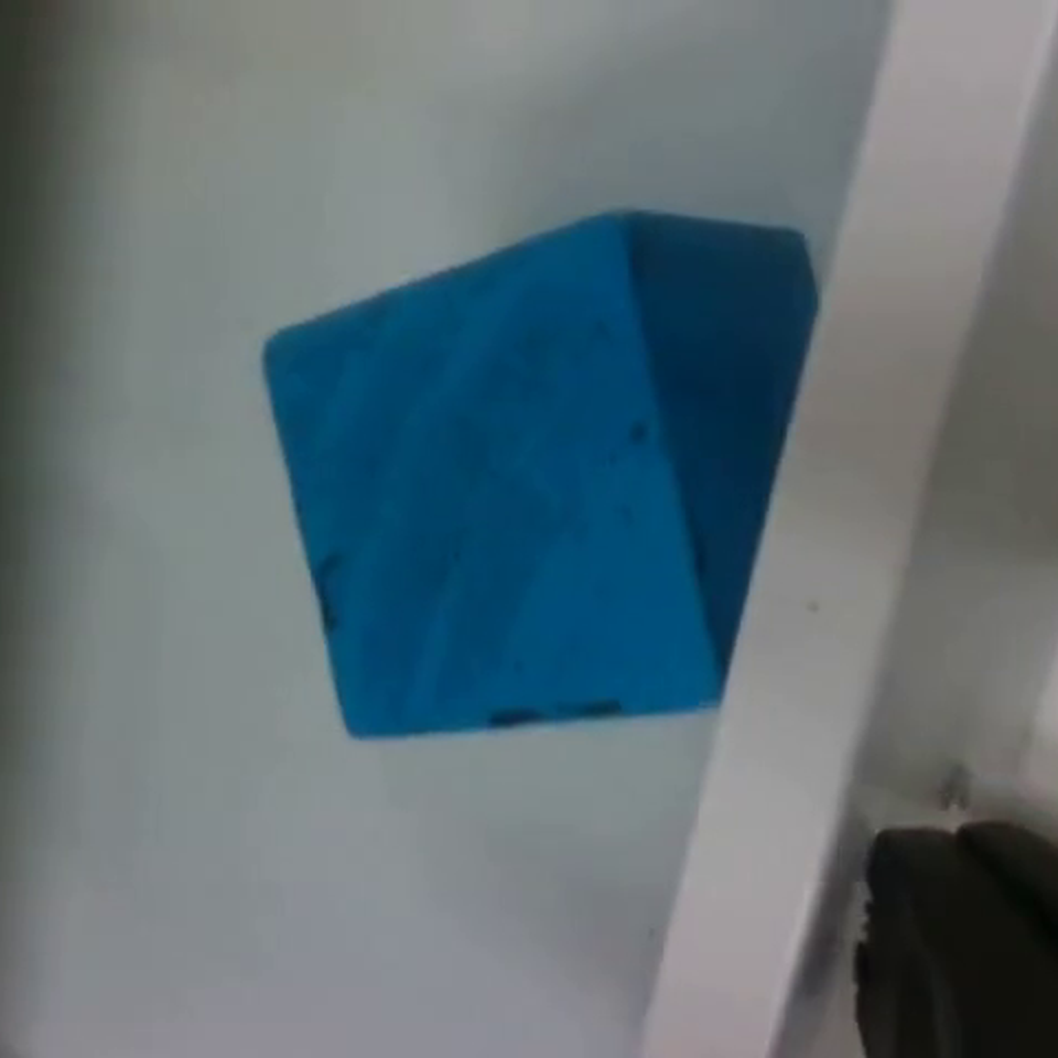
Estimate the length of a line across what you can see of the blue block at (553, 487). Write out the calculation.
True size ≈ 5.0 cm
Endpoints: (532, 238), (574, 719)
Size in the image = √((574 - 532)² + (719 - 238)²) = 483 px
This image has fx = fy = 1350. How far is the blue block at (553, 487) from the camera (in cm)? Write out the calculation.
Depth = focal length · true size / size in the image = 1350 · 5.0 / 483 = 14.0 cm
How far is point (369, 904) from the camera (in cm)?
24.2
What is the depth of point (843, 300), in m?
0.103
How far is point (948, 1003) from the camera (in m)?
0.089
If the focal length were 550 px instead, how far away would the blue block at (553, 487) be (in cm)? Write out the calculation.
Depth = focal length · true size / size in the image = 550 · 5.0 / 483 = 5.7 cm
